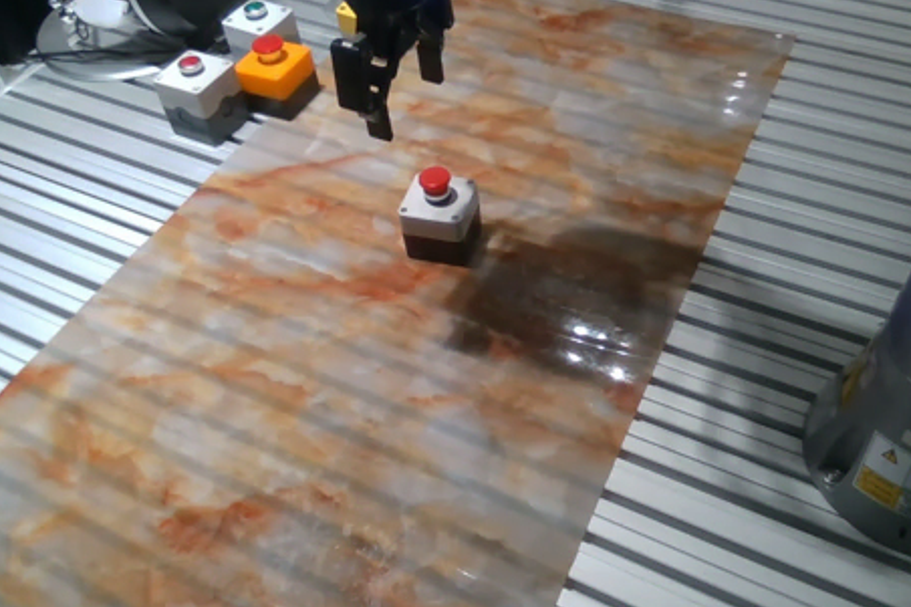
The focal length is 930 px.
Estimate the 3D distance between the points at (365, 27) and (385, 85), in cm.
5.2
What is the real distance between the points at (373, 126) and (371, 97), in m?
0.04
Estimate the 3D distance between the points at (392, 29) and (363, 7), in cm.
3.5
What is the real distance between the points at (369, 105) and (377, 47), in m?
0.05
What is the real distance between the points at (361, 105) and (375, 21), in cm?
6.7
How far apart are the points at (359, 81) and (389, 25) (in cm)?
5.5
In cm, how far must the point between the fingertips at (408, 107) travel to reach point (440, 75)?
4.4
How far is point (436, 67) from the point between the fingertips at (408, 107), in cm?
4.6
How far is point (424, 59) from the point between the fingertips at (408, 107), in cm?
4.8
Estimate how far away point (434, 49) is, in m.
0.83
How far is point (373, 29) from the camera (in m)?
0.73
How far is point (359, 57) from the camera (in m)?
0.72
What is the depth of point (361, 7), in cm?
72.2
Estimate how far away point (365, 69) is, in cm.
73.3
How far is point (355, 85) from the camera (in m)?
0.74
